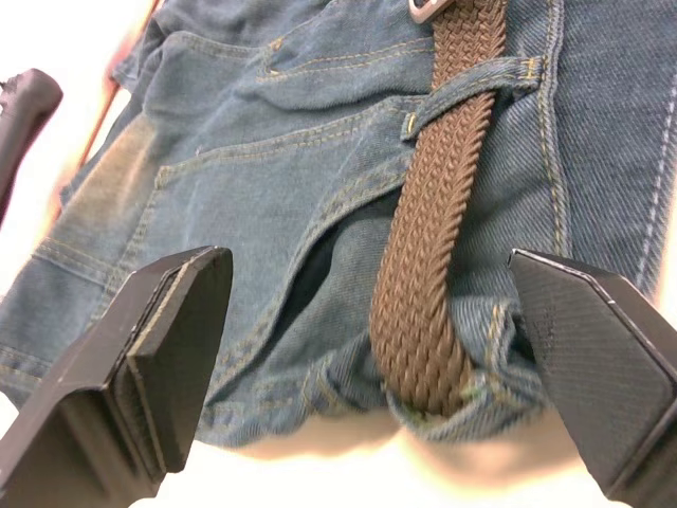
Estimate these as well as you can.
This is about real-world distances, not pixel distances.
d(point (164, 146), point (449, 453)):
292 mm.
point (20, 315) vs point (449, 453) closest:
Point (449, 453).
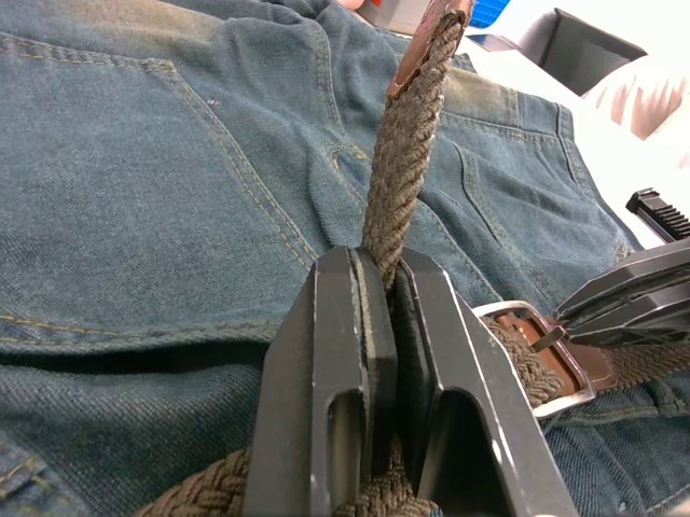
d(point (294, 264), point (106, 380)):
80 mm.
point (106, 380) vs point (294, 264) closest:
Point (106, 380).
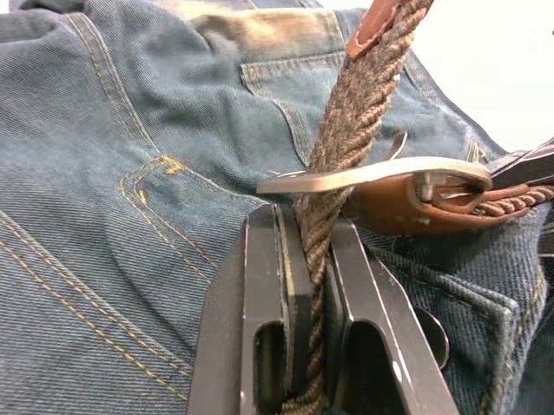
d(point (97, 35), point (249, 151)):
122 mm.
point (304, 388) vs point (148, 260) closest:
Point (304, 388).
